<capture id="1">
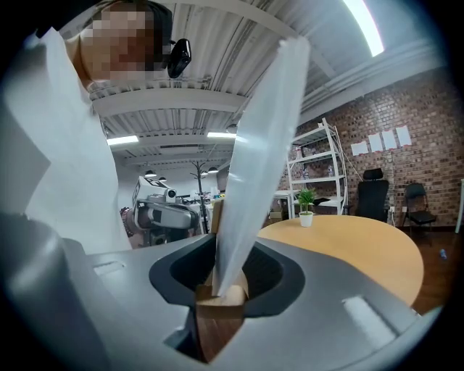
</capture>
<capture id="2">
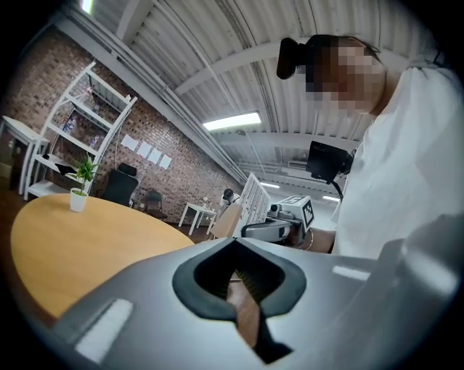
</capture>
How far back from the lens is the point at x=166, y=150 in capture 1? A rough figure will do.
Maybe 3.9 m.
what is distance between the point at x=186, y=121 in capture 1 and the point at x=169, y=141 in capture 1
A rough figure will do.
1.1 m
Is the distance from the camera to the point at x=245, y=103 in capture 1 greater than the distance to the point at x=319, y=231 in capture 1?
Yes.
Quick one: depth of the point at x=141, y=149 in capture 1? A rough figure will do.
Roughly 3.7 m from the viewpoint.
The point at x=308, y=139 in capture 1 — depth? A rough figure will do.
The depth is 2.0 m.
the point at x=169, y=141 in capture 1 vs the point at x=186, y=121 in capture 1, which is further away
My answer is the point at x=169, y=141 in capture 1.
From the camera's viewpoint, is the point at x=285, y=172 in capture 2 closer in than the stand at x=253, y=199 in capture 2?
No.
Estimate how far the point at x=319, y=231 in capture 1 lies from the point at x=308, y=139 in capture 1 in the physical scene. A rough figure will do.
That's roughly 2.2 m.
